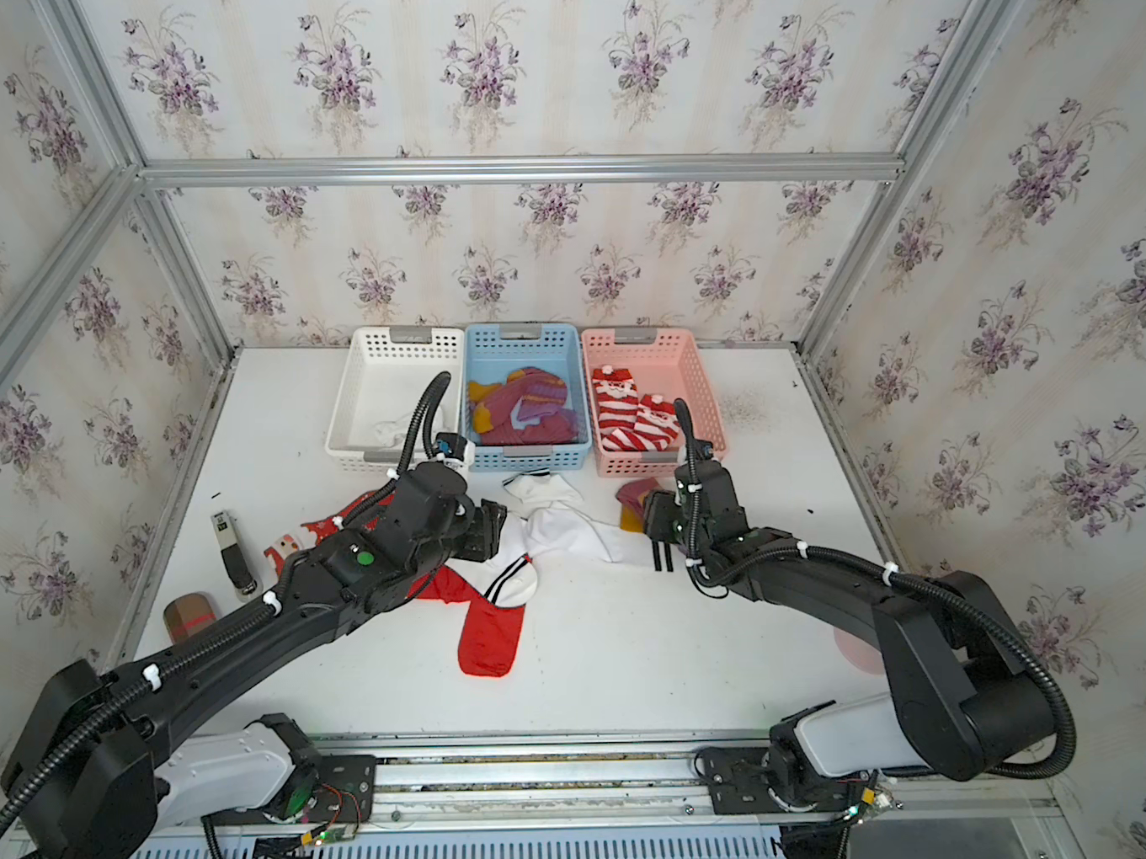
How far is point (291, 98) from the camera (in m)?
0.892
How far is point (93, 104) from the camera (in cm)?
84.7
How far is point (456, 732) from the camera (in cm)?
80.1
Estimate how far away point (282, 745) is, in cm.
63.3
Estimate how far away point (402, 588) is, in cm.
58.7
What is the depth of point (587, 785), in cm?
75.4
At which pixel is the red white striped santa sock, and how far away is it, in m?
(617, 387), 1.130 m
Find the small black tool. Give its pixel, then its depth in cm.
(224, 530), 92.2 cm
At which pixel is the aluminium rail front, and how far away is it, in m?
(433, 787), 0.749 m
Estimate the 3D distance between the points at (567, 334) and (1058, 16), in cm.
75.7
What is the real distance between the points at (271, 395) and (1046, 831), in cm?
130.1
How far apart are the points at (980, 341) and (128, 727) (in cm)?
106.4
